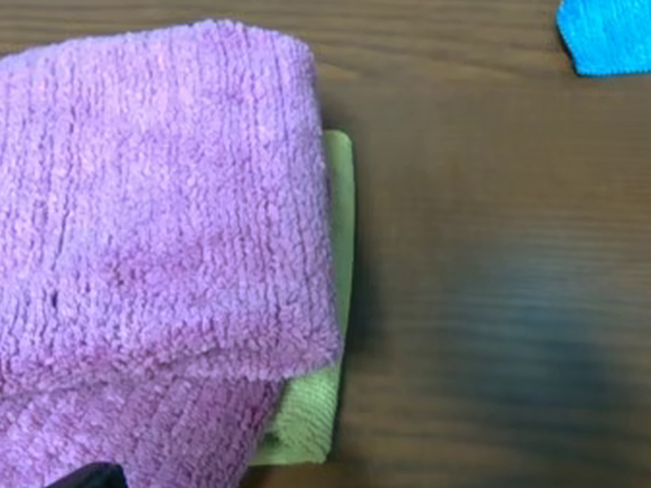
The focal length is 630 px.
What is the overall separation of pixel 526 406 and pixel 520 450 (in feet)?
0.048

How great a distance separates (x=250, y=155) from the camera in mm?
187

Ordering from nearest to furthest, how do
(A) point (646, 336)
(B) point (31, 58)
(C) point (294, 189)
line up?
1. (C) point (294, 189)
2. (A) point (646, 336)
3. (B) point (31, 58)

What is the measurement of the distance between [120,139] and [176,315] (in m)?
0.071

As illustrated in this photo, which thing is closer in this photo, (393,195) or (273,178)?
(273,178)

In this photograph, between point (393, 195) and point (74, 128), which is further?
point (393, 195)

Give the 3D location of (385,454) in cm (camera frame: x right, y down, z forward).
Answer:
(1.9, 6.5, 19.1)

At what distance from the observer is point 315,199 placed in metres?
0.184

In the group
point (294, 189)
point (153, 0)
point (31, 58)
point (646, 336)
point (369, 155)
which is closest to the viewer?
point (294, 189)

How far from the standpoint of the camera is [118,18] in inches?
13.59

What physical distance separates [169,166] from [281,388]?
0.072 meters

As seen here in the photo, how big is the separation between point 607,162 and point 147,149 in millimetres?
176

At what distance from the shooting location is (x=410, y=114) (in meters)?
0.278

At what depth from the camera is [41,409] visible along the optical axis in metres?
0.167

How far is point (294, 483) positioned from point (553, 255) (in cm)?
12.1

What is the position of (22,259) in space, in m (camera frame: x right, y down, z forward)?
(-0.079, 0.004, 0.177)

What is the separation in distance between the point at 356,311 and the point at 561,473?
0.284 ft

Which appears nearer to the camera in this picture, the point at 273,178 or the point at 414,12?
the point at 273,178

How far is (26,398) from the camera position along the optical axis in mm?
168

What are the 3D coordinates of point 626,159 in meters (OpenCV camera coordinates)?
(0.125, -0.035, 0.247)

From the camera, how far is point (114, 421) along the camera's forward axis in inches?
6.55

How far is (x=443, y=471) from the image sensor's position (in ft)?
0.608

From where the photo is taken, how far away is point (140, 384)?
17.2 centimetres
